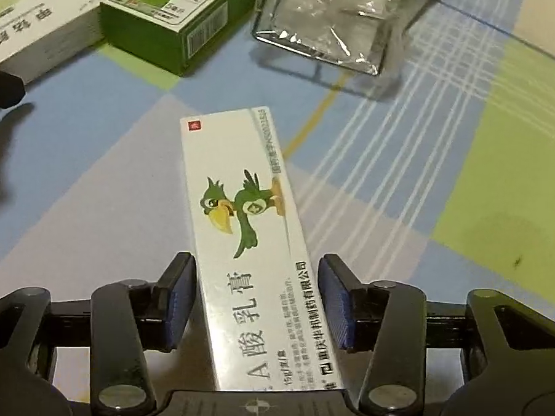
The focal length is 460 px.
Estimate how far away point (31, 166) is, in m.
0.200
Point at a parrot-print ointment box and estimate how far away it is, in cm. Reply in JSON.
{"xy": [266, 321], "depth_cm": 12.1}
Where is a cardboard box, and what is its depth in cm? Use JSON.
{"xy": [173, 13], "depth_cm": 21.8}
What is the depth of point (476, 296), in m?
0.085
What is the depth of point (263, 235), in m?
0.137
